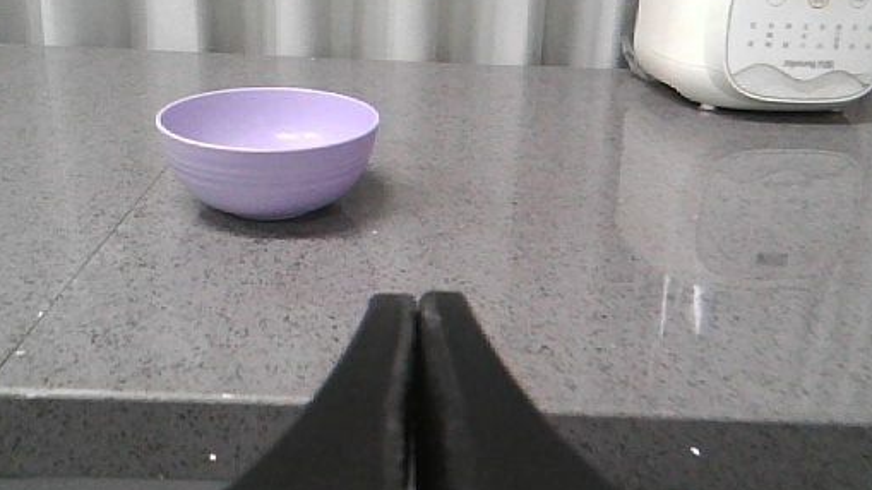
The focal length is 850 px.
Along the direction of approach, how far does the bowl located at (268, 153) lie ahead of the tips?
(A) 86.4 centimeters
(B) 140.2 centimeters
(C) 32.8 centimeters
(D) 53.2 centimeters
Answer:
C
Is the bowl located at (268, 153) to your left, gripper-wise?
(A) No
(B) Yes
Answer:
B
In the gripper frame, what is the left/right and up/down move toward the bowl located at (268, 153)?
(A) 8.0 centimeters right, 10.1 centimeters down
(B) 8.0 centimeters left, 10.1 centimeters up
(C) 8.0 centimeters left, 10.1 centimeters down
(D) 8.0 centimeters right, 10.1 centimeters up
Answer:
C
